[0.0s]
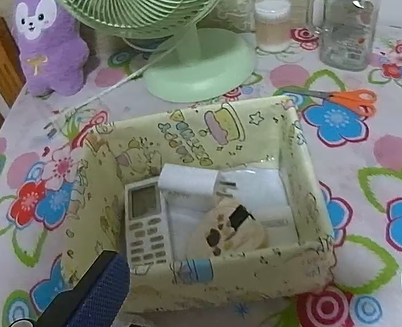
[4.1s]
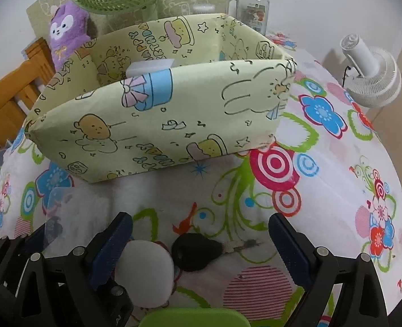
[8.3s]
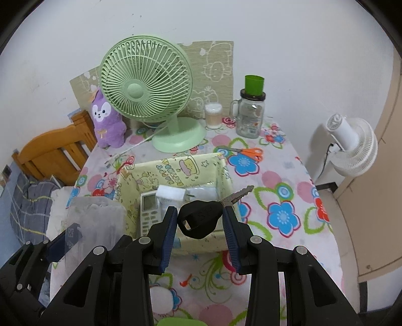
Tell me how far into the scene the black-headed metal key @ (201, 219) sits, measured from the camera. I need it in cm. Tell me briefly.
Maybe 11.8 cm.

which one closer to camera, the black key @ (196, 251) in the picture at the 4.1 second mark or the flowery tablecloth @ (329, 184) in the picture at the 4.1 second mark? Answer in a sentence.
That would be the black key.

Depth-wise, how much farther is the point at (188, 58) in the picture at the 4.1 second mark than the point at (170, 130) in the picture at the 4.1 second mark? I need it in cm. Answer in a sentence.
The point at (188, 58) in the picture at the 4.1 second mark is farther by 9.1 cm.

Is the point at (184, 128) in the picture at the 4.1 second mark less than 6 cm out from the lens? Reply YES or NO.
NO

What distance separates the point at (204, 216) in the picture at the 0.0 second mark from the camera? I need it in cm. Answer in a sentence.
I'd say 33.2 cm.

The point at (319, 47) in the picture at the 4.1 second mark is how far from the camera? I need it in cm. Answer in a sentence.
The point at (319, 47) in the picture at the 4.1 second mark sits about 45.5 cm away.

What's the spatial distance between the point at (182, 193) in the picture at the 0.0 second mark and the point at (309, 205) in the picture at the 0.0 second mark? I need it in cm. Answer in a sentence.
It's about 12.8 cm.

